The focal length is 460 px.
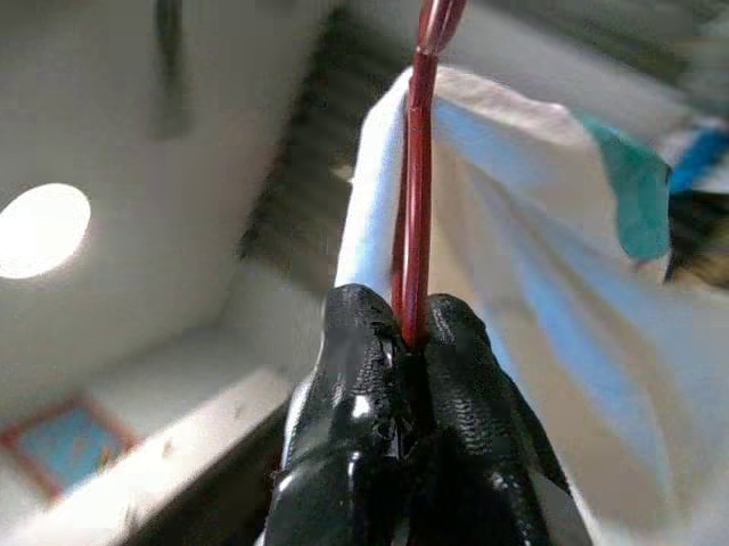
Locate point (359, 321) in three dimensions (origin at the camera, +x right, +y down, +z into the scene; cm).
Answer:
(0.0, 0.8, 7.7)

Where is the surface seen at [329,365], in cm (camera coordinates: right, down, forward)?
(-0.5, 1.4, 6.9)

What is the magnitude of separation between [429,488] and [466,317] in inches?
1.30

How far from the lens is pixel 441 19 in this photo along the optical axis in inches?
3.96

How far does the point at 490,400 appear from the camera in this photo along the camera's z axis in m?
0.064

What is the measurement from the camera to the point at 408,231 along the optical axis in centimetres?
9.5

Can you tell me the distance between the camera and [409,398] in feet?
0.210

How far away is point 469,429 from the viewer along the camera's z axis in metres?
0.062

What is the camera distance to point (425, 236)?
94mm

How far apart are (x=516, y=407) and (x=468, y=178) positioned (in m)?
0.108

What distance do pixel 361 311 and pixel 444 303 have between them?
18mm

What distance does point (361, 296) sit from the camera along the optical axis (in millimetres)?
84

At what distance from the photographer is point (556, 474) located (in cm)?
6.0

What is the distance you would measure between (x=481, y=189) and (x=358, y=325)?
10.3cm

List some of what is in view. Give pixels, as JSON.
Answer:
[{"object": "ceiling", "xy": [137, 148]}, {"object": "thin red wire hanger", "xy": [416, 206]}]
